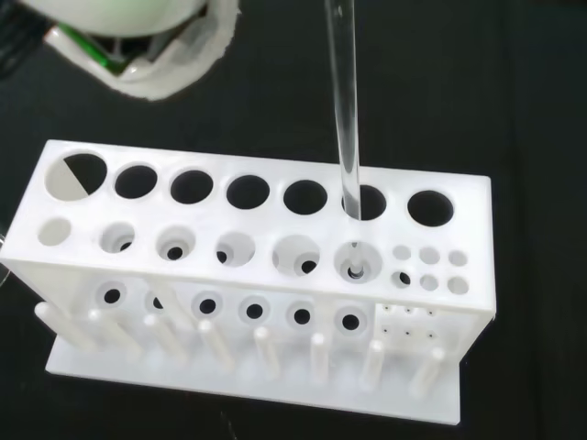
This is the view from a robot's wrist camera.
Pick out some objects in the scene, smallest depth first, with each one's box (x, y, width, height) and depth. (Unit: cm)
1. clear glass rod: [325, 0, 38, 278]; 15.4 cm
2. white test tube rack: [0, 141, 496, 283]; 25.1 cm

